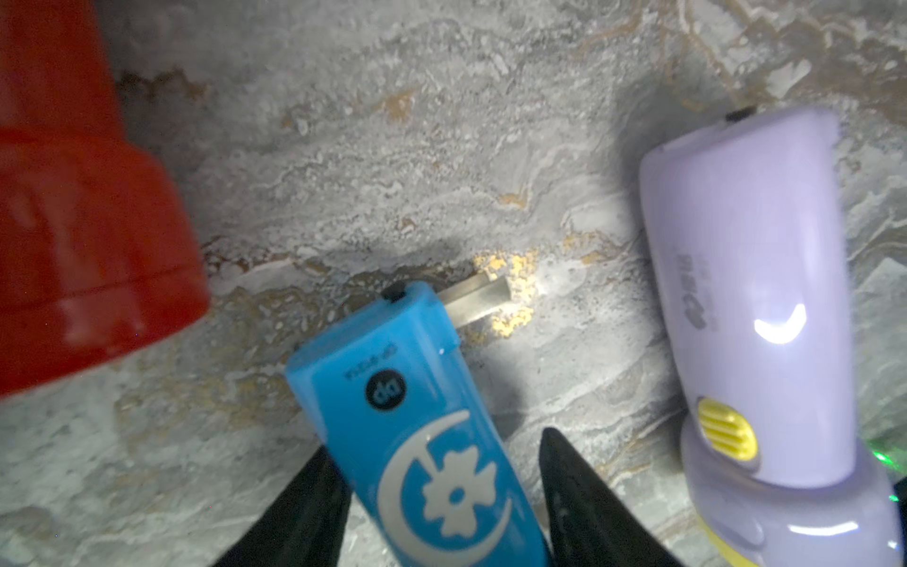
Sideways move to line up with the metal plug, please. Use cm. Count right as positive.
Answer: 0.7
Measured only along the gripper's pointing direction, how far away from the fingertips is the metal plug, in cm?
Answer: 1.2
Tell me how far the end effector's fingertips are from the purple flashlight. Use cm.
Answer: 8.6
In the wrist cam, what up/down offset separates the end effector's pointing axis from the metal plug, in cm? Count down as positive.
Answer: -4.1
